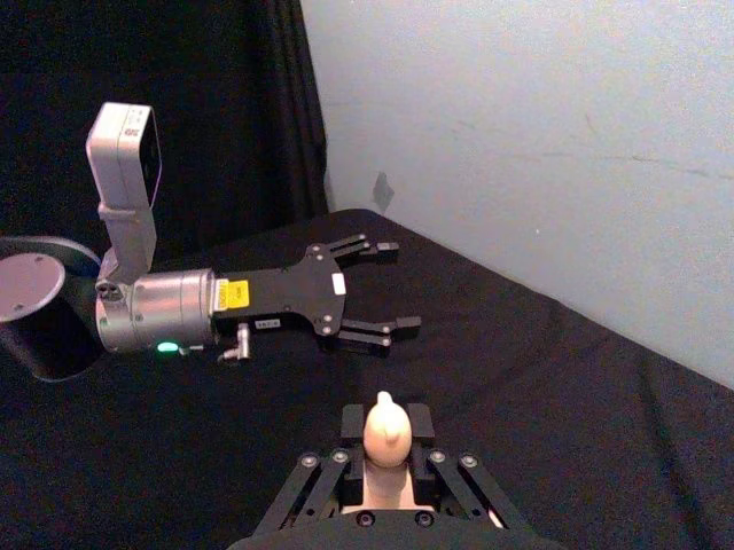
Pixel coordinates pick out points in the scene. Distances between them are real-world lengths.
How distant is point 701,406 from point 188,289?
41.4cm

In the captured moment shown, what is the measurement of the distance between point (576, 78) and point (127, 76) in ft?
2.296

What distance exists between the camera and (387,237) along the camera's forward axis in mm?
725

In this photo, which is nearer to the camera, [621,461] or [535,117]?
[621,461]

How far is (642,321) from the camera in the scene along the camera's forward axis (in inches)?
17.37

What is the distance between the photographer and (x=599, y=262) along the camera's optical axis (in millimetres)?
463

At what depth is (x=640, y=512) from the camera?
11.69 inches

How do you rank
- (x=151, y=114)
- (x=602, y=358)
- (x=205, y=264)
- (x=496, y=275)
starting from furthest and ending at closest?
(x=205, y=264), (x=496, y=275), (x=602, y=358), (x=151, y=114)

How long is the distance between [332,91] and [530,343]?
59.2 centimetres

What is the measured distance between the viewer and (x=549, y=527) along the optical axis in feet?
0.965

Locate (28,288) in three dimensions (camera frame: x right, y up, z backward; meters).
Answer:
(-0.217, -0.008, -0.288)

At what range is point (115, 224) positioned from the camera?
0.799ft

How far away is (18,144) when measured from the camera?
711 mm

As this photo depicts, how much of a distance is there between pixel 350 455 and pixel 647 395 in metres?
0.352

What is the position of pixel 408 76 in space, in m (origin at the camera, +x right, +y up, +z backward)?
(0.061, 0.278, -0.626)

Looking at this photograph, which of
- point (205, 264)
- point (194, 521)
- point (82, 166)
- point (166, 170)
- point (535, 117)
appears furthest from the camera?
point (166, 170)

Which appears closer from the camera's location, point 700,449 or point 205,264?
point 700,449

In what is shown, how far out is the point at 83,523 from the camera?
0.324 m

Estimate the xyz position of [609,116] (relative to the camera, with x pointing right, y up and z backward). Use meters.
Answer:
(0.221, 0.144, -0.404)

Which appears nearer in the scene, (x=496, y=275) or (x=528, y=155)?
(x=528, y=155)

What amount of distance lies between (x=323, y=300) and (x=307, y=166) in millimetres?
646

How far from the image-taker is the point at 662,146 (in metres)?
0.374

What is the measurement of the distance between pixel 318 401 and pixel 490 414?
0.154 m
